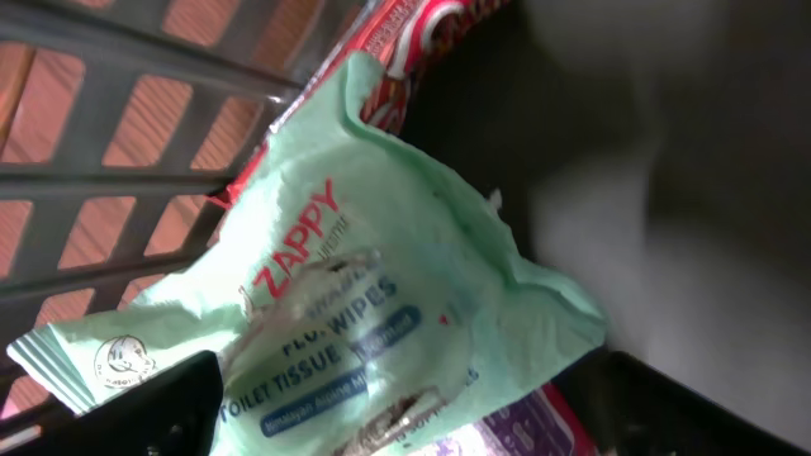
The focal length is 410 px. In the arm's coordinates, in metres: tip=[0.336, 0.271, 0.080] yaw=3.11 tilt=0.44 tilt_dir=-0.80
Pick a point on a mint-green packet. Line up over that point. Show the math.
Mint-green packet: at (347, 194)
Spot straight below the gripper: (405, 374)
Gap right in the picture ≈ -0.007 m
Gap up in the picture ≈ 0.043 m
Picture right, in the arm's axes = (cos(yaw), sin(yaw)) = (cos(3.11), sin(3.11)) = (-1.000, 0.032)
Picture up, in the arm's axes = (-sin(yaw), cos(yaw)) = (-0.032, -1.000)
Move = gap right × picture right + gap up × picture up = -0.007 × (-1.000, 0.032) + 0.043 × (-0.032, -1.000) = (0.006, -0.043) m
New position = tip + move = (0.336, 0.271) + (0.006, -0.043) = (0.342, 0.228) m
Distance to move = √(0.006² + (-0.043)²) = 0.043 m
Lined up to begin with (within 0.02 m)? 0.043 ≥ 0.02, so no
